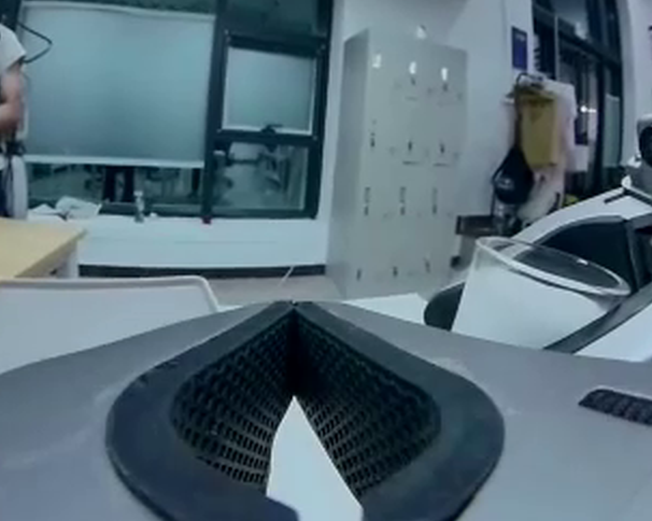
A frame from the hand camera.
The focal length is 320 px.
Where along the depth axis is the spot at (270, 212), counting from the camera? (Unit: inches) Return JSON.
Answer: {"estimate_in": 106.7}
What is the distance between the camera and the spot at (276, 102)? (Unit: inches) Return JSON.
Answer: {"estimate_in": 93.3}
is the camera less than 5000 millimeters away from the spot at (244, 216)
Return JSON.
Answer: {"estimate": true}
